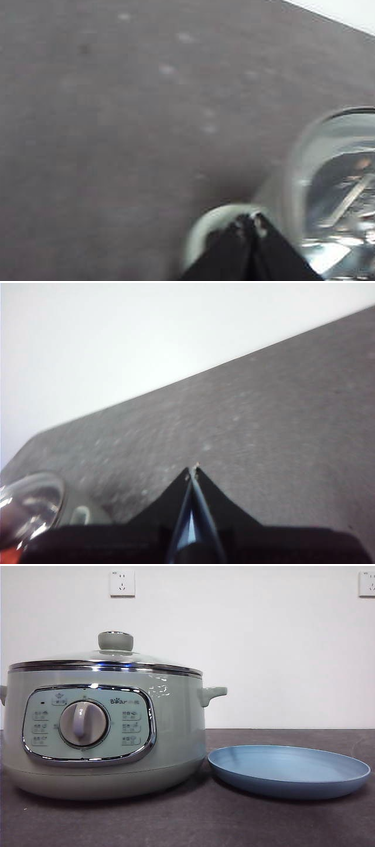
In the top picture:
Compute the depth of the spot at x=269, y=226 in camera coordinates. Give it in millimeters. Roughly 119mm.
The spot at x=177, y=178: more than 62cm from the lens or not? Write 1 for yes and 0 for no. 0
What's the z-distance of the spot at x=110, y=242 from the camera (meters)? About 0.380m from the camera.
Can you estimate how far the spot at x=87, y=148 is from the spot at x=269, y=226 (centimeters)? Estimated: 32.6cm.
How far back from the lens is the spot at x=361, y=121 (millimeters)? Depth: 319mm.
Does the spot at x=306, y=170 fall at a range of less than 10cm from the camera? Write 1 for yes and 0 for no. 0
